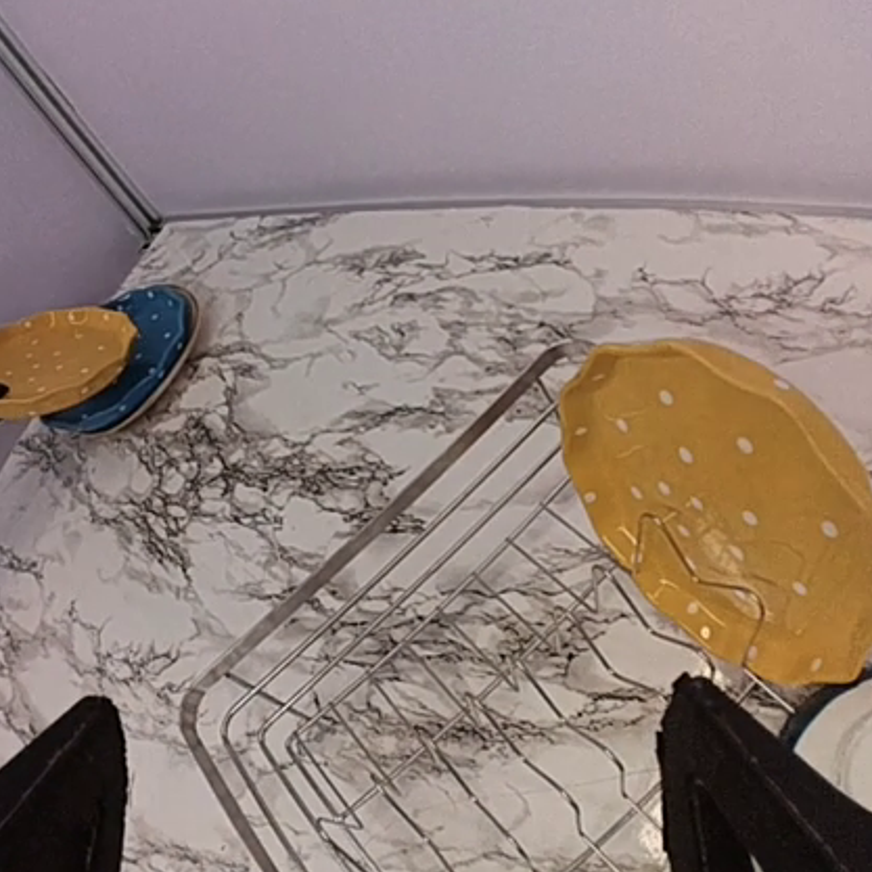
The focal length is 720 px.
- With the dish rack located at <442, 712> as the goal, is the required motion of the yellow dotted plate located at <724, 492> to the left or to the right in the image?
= left
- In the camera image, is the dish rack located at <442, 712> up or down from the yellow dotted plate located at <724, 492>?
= down
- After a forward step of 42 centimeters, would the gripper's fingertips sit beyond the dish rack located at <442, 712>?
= yep
